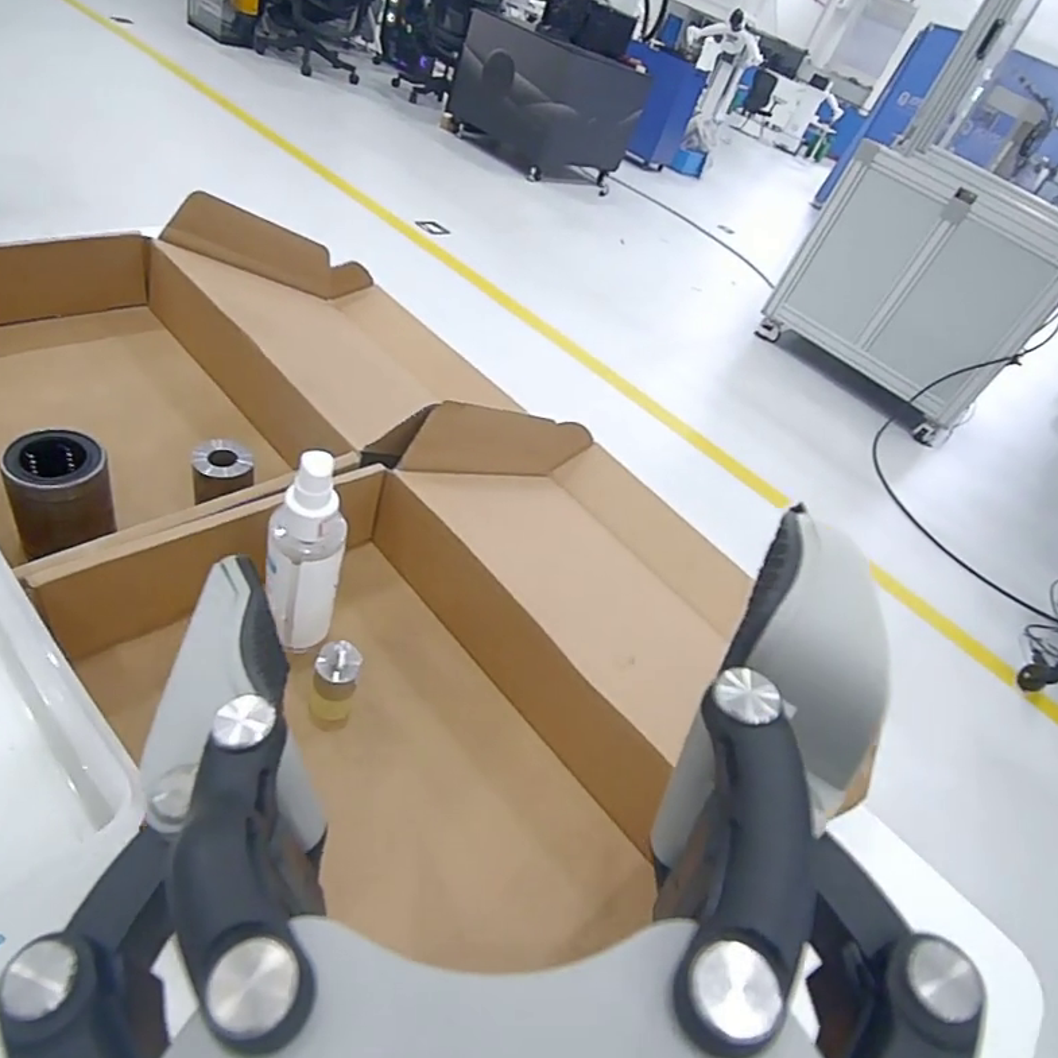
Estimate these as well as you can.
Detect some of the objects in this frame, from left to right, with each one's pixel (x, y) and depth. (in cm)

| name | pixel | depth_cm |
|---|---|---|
| small metal cylinder | [58, 485] | 33.8 |
| small metal cylinder | [220, 467] | 40.9 |
| white spray bottle | [306, 541] | 32.7 |
| small metal cylinder | [337, 666] | 34.2 |
| brown cardboard box | [541, 636] | 38.5 |
| black office chair | [758, 103] | 669.4 |

